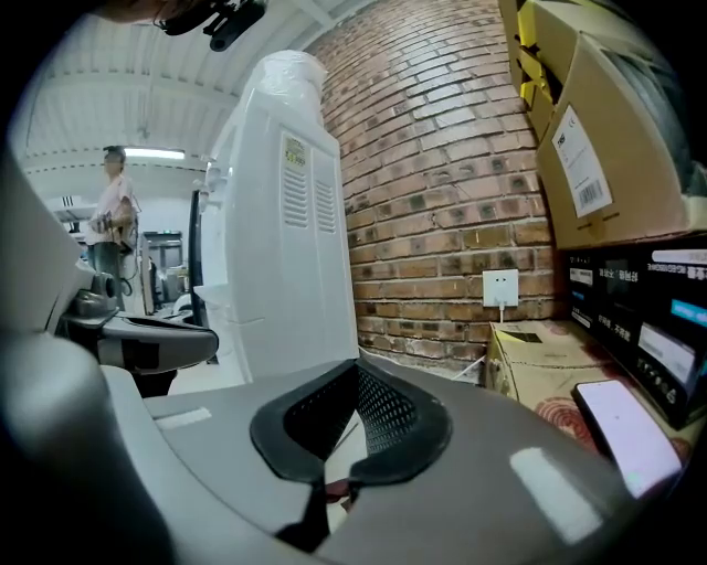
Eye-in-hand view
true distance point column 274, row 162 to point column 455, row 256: 45cm
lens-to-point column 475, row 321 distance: 37cm
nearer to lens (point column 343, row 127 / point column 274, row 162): point column 274, row 162
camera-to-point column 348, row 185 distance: 56cm
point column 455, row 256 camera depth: 39cm
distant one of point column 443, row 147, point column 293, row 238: point column 443, row 147
